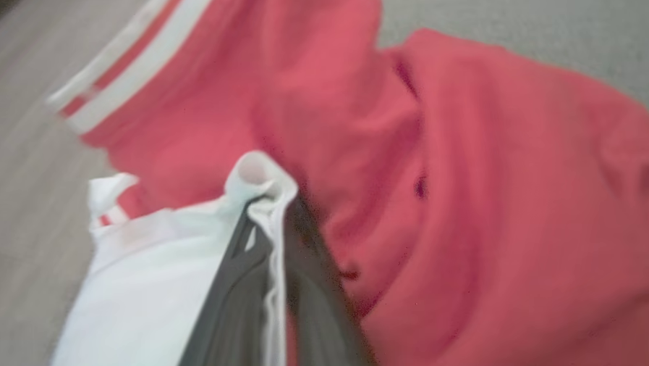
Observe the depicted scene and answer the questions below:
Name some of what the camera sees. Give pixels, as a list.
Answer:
- crumpled red-and-white fabric garment (498, 189)

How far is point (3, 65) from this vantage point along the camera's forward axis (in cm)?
106.6

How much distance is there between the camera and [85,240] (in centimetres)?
62.9

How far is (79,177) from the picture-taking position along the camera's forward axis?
0.722 metres

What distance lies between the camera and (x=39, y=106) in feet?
2.942

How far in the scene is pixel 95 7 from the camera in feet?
3.910

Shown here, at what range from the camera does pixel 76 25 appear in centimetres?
113.7

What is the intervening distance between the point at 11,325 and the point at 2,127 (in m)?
0.634

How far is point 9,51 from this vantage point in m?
1.120

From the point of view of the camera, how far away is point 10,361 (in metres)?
0.505

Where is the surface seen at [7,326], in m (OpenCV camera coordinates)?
(-0.553, 0.255, 0.540)

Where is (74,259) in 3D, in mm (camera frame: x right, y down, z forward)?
(-473, 146, 609)
